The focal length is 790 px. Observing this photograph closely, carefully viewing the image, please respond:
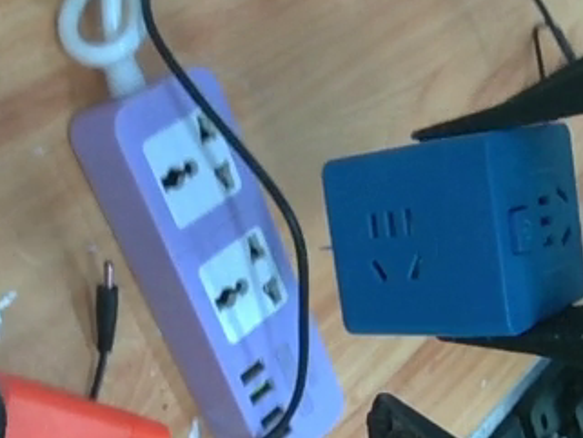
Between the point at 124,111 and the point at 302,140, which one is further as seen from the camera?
the point at 302,140

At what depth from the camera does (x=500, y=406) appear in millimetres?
470

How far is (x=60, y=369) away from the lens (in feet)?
0.912

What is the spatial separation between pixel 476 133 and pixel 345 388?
0.601 ft

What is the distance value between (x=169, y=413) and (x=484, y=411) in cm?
21.8

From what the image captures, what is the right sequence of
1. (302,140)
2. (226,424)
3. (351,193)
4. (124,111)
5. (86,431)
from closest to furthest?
(86,431) < (351,193) < (124,111) < (226,424) < (302,140)

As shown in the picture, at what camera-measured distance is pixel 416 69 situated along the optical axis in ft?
1.378

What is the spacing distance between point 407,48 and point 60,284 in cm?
22.5

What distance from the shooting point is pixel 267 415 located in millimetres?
306

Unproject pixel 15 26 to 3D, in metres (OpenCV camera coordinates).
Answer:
(-0.097, -0.068, 0.271)

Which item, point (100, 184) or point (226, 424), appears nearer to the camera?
point (100, 184)

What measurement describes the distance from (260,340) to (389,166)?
0.322ft

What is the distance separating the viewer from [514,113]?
233 millimetres

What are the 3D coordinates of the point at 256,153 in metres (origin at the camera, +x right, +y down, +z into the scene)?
(-0.016, -0.028, 0.345)

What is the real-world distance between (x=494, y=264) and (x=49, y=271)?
0.152 meters

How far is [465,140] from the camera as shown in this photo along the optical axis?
0.763 ft

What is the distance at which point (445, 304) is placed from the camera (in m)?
0.238

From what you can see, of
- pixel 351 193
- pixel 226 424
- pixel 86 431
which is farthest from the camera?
pixel 226 424

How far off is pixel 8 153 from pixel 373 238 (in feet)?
0.423

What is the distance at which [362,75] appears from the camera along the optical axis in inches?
15.46

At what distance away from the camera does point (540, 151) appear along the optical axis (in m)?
0.248

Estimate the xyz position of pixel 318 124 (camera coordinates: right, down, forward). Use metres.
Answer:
(0.011, -0.043, 0.371)

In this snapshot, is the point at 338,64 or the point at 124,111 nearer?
the point at 124,111
